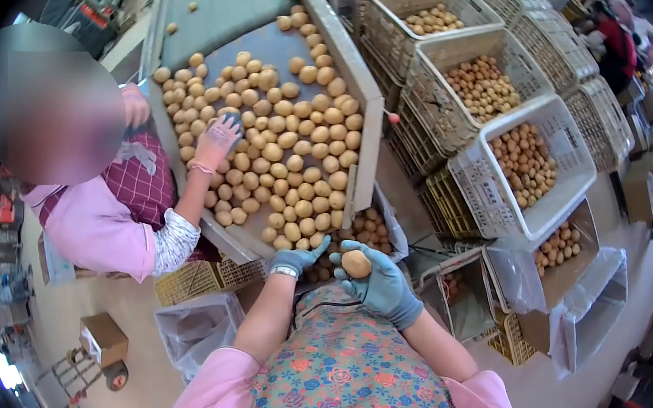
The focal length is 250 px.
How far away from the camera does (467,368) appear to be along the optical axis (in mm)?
322

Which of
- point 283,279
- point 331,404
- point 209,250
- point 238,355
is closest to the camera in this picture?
point 331,404

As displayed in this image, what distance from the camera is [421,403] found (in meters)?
0.206

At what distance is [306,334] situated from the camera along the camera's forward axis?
1.187ft

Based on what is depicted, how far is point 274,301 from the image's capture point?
446 millimetres

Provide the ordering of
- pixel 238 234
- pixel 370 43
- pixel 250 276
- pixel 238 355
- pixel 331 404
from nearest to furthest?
pixel 331 404, pixel 238 355, pixel 238 234, pixel 370 43, pixel 250 276

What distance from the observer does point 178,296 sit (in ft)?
4.065

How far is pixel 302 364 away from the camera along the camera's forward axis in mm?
273

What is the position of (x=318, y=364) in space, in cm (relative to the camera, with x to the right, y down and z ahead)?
(-1.2, 20.6, 27.1)

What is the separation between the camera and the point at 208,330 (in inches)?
40.50

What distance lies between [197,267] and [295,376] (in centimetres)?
122.7

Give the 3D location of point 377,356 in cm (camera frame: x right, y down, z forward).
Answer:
(7.0, 21.2, 29.3)

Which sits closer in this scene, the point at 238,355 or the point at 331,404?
the point at 331,404

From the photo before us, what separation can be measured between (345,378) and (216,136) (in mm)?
531

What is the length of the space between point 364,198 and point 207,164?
1.211 feet

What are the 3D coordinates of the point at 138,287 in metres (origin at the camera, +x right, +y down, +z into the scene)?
(-1.487, 0.621, 1.457)

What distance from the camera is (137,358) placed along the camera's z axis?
1.474m

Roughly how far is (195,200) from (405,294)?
1.569 ft

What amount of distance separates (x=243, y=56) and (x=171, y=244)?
1.688 ft

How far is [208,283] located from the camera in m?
1.220

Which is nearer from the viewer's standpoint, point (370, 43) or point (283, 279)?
point (283, 279)

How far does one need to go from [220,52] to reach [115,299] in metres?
2.120
